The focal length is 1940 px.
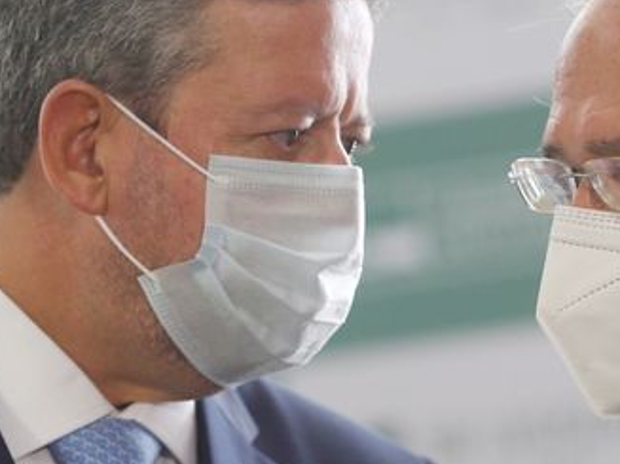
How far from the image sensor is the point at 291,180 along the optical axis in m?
2.43

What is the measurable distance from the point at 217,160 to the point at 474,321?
1.85m

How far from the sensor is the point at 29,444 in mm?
2372

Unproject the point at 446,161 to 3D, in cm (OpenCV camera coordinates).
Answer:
(30, -15, 421)

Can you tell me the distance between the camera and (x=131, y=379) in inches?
97.4

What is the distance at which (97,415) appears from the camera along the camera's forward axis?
2414 mm

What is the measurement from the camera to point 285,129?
7.94ft

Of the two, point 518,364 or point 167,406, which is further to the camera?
point 518,364

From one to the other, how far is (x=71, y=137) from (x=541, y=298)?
0.62m

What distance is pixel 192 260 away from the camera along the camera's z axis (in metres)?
2.42

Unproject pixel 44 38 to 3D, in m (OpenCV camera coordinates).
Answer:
(-0.33, -0.24, 2.49)

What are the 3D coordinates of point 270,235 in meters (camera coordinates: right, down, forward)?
(-0.05, 0.00, 2.42)

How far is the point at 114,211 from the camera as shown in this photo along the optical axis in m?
2.45

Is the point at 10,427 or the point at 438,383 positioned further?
the point at 438,383

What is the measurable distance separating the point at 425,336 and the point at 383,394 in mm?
157

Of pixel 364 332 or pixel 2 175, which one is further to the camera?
pixel 364 332

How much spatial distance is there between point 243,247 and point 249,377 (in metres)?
0.19

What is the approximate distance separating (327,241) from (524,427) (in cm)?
175

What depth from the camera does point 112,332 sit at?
7.97ft

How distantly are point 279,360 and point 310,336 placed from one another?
0.17 feet

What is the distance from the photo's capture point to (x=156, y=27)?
8.00 feet
